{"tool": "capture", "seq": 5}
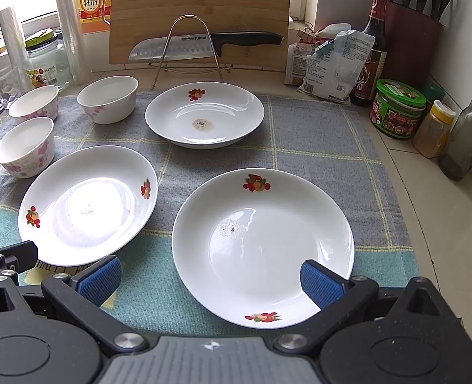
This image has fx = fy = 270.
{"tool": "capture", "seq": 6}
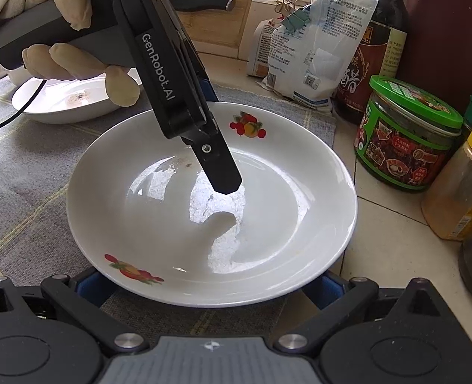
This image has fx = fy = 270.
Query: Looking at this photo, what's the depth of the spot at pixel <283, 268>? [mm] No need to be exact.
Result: 132 mm.
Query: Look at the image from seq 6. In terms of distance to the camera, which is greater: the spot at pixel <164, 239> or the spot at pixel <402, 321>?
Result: The spot at pixel <164, 239>.
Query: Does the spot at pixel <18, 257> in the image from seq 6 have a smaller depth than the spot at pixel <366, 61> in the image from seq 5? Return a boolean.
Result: True
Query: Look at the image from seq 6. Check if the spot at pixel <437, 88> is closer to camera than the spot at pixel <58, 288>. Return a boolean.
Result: False
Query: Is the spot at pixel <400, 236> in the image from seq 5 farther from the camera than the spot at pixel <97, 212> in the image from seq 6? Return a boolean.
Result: True
